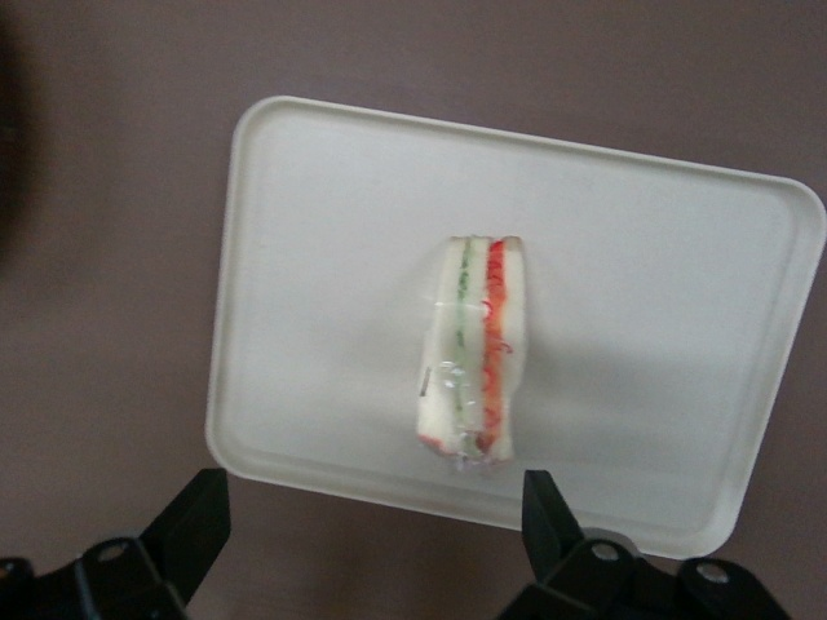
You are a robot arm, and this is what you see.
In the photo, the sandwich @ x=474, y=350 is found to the right of the gripper.
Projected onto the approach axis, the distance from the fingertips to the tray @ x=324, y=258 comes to 18.7 centimeters.
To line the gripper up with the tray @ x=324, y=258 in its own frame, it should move 4.9 centimeters to the left and 6.1 centimeters up.
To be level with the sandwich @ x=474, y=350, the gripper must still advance 13.2 centimeters.
